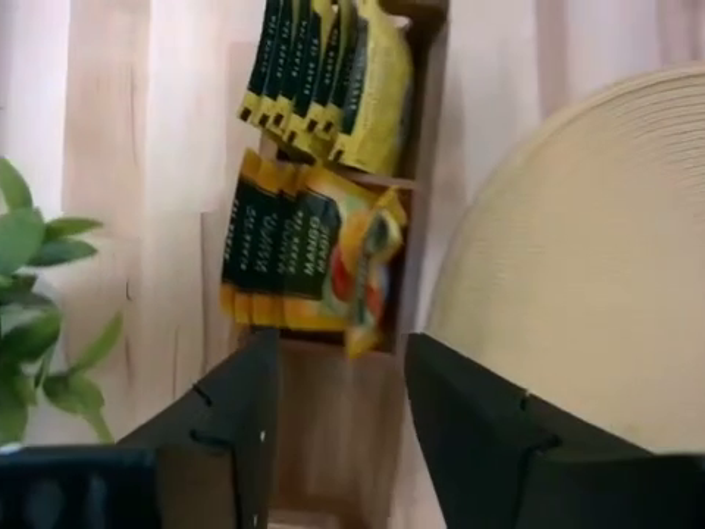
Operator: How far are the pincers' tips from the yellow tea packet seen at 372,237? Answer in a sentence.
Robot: The gap from the gripper tips to the yellow tea packet seen at 372,237 is around 95mm.
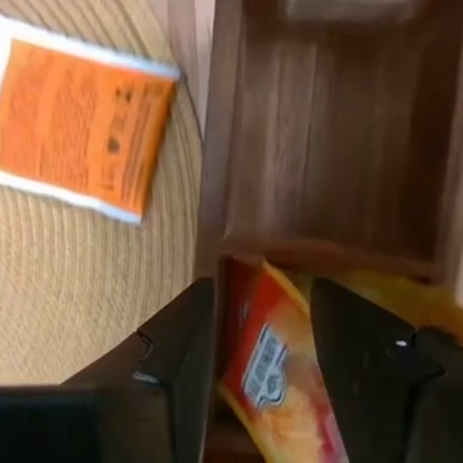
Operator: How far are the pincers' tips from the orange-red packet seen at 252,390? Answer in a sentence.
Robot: The gap from the gripper tips to the orange-red packet seen at 252,390 is around 36mm.
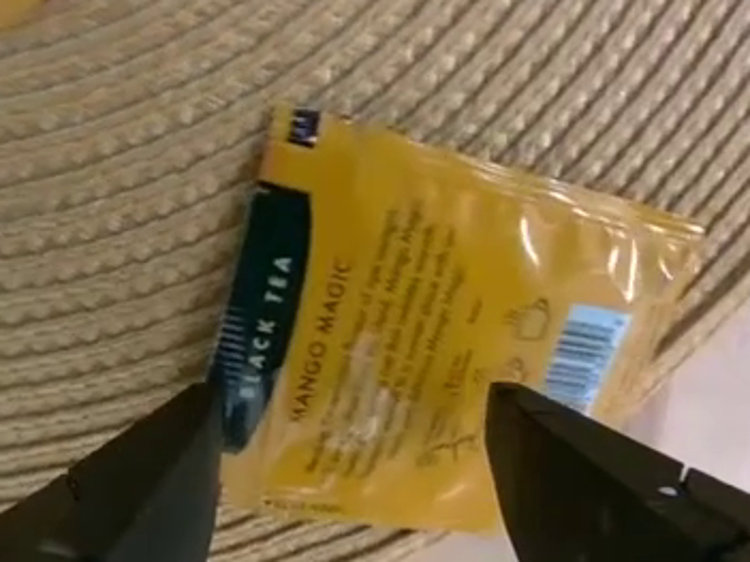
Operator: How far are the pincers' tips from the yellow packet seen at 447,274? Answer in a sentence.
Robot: The gap from the gripper tips to the yellow packet seen at 447,274 is around 26mm.
